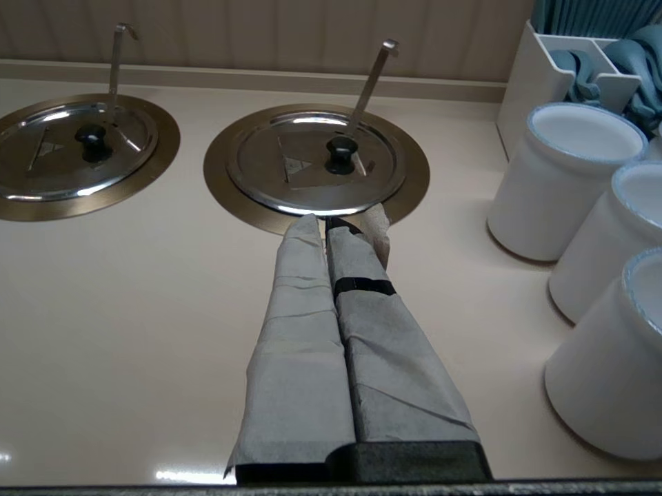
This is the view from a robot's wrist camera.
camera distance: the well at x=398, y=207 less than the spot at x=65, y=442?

No

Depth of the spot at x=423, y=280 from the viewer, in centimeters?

Approx. 46.5 centimeters

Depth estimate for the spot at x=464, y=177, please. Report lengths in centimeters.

Approx. 58.7 centimeters

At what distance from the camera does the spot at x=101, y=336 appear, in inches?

Approx. 15.3 inches

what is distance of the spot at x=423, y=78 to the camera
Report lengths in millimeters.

Approx. 728 millimeters

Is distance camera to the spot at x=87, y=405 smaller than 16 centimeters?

No

